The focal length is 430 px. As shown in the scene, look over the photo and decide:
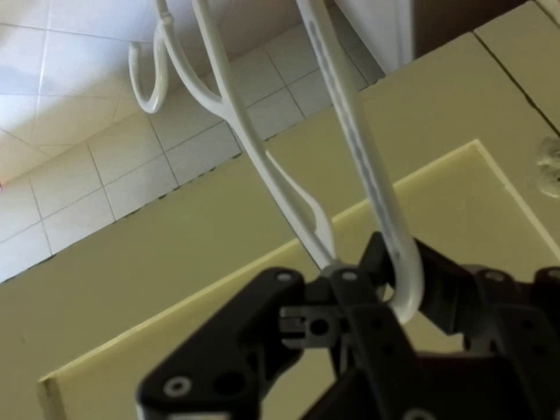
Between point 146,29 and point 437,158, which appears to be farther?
point 146,29

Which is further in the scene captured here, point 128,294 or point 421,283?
point 128,294

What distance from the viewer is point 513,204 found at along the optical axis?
0.258m

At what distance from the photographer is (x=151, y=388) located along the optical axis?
0.280 feet

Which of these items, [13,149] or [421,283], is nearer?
[421,283]

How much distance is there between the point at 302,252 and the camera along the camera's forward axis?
0.271m

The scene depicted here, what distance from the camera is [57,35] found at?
0.548 meters

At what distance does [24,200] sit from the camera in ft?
2.380

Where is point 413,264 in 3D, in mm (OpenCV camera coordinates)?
(44, 18, 138)

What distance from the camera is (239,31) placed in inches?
26.20

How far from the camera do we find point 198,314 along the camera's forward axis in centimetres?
27.5

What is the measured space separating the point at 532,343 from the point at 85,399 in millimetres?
272

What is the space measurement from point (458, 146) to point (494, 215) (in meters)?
0.050

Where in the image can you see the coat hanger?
(363, 145)

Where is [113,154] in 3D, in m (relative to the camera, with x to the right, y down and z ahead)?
(-0.267, -0.090, 0.712)

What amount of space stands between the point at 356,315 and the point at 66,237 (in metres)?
0.686

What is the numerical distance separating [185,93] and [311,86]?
20.9 cm

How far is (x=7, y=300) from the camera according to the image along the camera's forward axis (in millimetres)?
301
